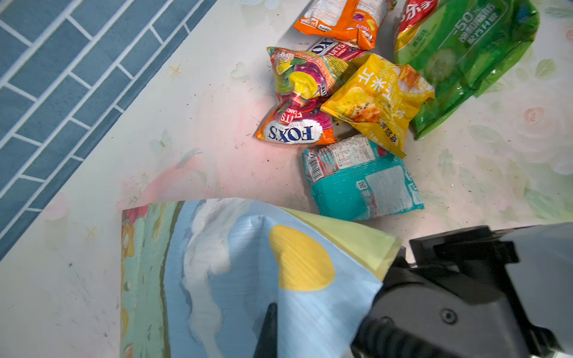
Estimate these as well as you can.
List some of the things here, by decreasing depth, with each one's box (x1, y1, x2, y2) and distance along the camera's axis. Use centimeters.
Fox's candy bag: [309, 38, 368, 62], 33.8 cm
Fox's candy bag: [294, 0, 395, 50], 31.4 cm
Fox's candy bag: [255, 97, 336, 145], 30.2 cm
orange snack bag: [255, 47, 356, 145], 27.8 cm
teal snack package: [303, 134, 424, 221], 27.7 cm
yellow snack bag: [321, 54, 435, 158], 26.1 cm
green snack bag: [394, 0, 539, 139], 25.2 cm

